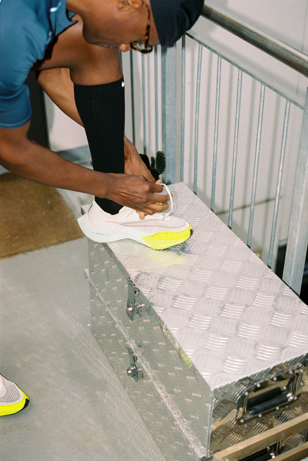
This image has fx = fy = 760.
(1) Distance of the white running shoe at pixel <135, 226> from the lens? [feet] Roughly is fine.
Solution: 6
(2) How far away from the viewer does the vertical metal bar at pixel <278, 181> sit? [feet] Roughly is fine.
Solution: 6
(3) Work out how far the black compression sock is from the camera's viewpoint. [feet] Roughly is fine.
Solution: 6
(4) What's the distance to the metal case latch at pixel <133, 300> from the camera position? [feet] Roughly is fine.
Solution: 6
(5) How far from the camera would you say the white shoelace is? [feet] Roughly is fine.
Solution: 7
(6) How far is the white shoelace at pixel <170, 200> located from the metal case latch at pixel <133, 300>? [feet] Roughly is fine.
Solution: 1
(7) Q: distance between pixel <74, 63> and the vertical metal bar at pixel <278, 181>? [feet] Roughly is fine.
Solution: 2
(8) How far does pixel <100, 138> lie from the point of view of this shot? [feet] Roughly is fine.
Solution: 6
